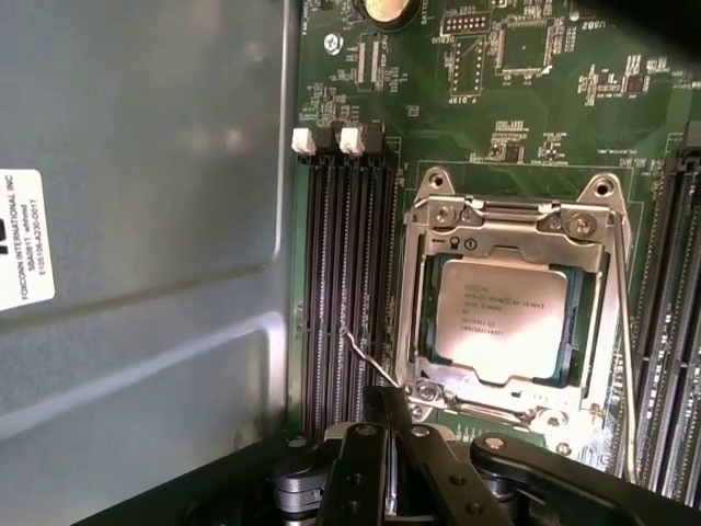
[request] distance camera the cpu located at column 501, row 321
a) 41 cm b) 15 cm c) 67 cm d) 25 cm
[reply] b
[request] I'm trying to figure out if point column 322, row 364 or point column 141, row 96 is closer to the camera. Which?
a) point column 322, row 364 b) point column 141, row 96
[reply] b
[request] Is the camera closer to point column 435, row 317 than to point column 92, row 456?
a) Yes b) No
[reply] b
